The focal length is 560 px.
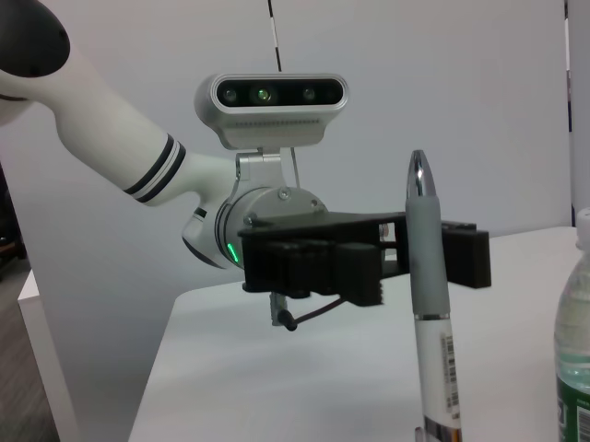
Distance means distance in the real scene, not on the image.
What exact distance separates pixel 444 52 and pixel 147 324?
589mm

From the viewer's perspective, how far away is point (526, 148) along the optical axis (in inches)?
32.18

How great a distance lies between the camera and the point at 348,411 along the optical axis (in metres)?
0.466

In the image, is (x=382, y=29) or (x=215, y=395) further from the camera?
(x=382, y=29)

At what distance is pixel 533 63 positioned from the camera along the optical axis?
78.8 cm

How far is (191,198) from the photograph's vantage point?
809mm

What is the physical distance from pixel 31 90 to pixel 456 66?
0.570 m

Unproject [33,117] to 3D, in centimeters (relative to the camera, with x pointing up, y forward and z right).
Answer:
(14.3, 76.7, -36.4)

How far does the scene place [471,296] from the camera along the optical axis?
65.0cm

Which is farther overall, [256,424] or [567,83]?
[567,83]

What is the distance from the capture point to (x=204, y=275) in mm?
840

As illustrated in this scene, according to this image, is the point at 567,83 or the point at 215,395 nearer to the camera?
the point at 215,395

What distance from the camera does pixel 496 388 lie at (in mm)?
468

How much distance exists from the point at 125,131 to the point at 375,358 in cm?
31.0

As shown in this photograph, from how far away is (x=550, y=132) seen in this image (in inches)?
31.98

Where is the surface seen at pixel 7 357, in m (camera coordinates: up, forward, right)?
(-0.567, 2.357, -1.227)

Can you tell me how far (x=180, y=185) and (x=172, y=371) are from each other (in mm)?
213
